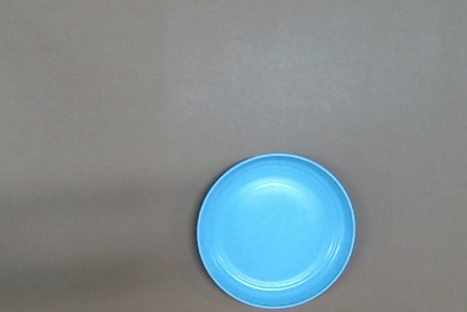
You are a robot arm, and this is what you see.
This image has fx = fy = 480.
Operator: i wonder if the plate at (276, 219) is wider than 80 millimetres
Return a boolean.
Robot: True
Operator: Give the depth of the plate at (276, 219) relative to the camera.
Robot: 0.613 metres.
